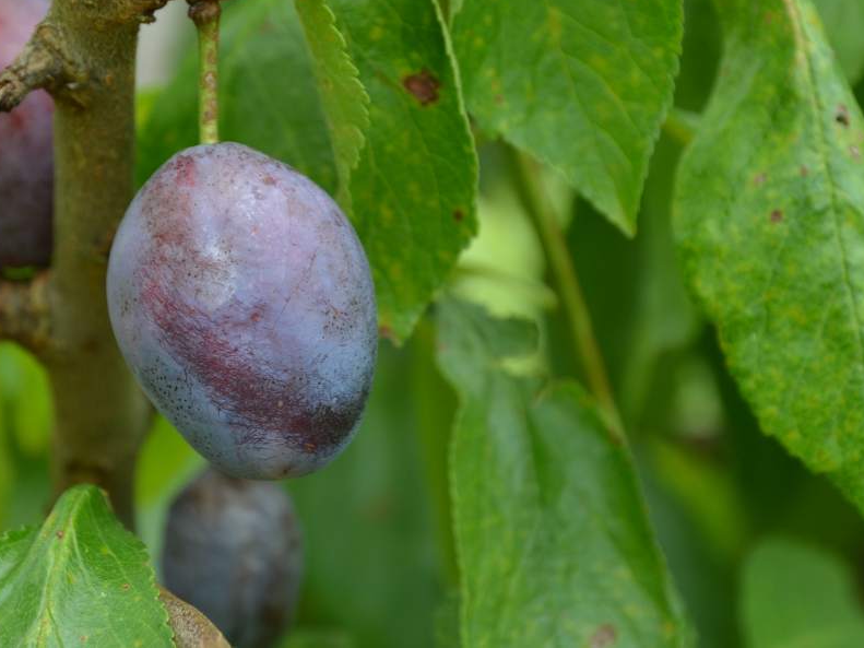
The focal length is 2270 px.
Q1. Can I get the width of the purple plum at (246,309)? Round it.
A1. ~0.03 m

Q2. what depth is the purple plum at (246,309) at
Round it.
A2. ~0.27 m

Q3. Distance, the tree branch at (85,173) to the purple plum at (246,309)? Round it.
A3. ~0.04 m

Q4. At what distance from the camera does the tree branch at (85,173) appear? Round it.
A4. ~0.30 m

